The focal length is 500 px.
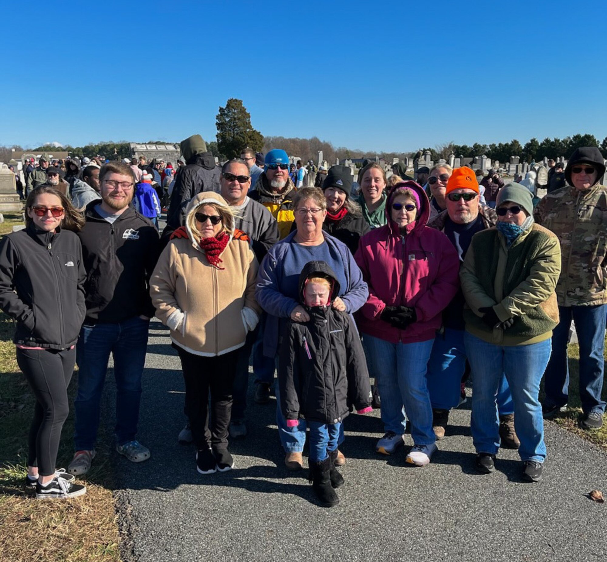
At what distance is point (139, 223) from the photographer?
354cm

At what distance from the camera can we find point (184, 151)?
18.8 ft

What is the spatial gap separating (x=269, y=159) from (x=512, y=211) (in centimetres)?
271

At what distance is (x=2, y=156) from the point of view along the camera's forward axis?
70.1 meters

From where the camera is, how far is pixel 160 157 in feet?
139

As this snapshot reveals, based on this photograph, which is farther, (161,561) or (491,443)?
(491,443)

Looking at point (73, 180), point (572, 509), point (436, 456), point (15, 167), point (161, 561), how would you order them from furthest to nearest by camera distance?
point (15, 167), point (73, 180), point (436, 456), point (572, 509), point (161, 561)

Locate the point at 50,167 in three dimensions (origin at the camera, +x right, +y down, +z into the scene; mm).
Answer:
(-5769, -2585, 11352)

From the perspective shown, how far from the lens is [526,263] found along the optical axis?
11.0 feet

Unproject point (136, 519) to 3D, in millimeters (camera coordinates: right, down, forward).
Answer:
(-1022, 1457, 3051)

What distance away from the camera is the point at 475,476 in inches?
139

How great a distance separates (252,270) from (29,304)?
1424mm

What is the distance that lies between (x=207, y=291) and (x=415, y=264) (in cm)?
148

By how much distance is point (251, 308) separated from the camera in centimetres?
352

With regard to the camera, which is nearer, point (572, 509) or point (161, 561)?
point (161, 561)

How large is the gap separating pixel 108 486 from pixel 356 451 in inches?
71.3

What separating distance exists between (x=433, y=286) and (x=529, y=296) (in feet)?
2.07

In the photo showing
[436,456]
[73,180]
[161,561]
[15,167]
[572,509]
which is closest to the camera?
[161,561]

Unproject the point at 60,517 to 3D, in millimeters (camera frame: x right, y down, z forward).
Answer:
(-1480, 1439, 3035)

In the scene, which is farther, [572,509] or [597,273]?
[597,273]

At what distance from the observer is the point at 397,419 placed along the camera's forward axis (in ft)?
12.7

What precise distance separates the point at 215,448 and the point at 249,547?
927 millimetres

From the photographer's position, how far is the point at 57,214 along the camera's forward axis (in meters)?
3.11
